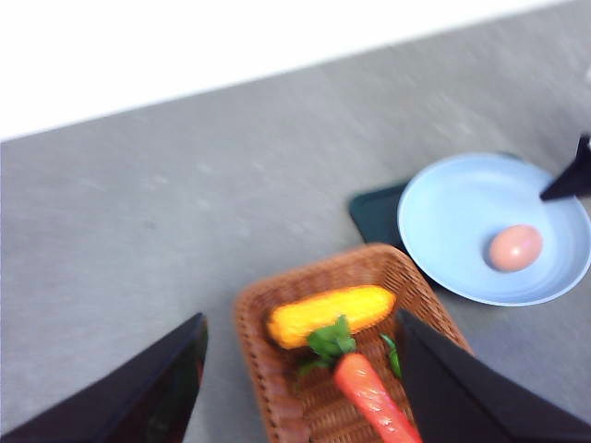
> Which would a vertical shutter slit moving right-to-left across the frame expose first, the egg at column 515, row 248 or the corn cob?
The egg
> To touch the egg at column 515, row 248 and then the carrot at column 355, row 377, should the gripper travel to the left or right?
Left
> Taking image rows numbered from the top, is the row of the carrot minus the row of the corn cob positive or negative?
Positive
